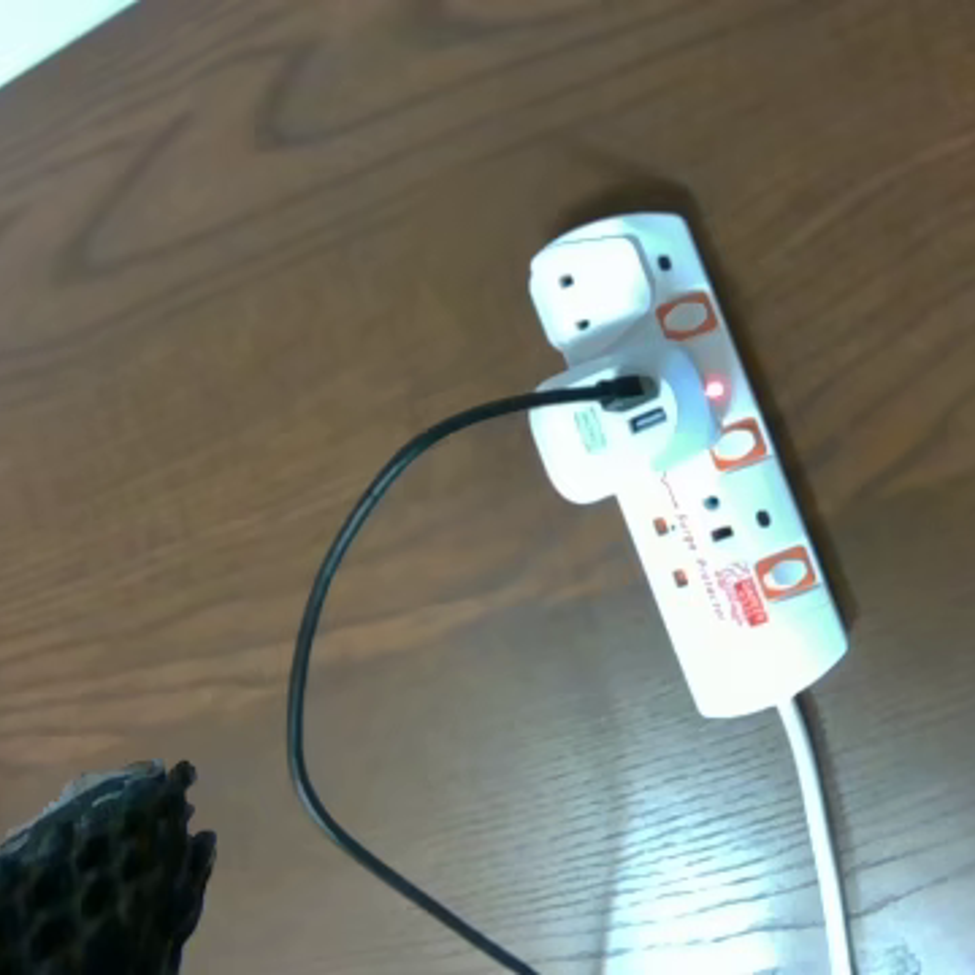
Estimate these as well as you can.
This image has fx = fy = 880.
Prompt: Measure the sideways offset of the plug at pixel (616,437) from the jaws. Give it in centimetres. Leave out the unit. Use signs: + is right.
Response: 0.7

Prompt: How big is the gap between the gripper tips and the white adapter at pixel (670,450) (centimetres)? Leave out the unit.
Response: 23.7

Prompt: how far forward along the gripper's axis is the plug at pixel (616,437) relative to the finger tips
Give it in centimetres. Leave out the unit.
Response: 23.4

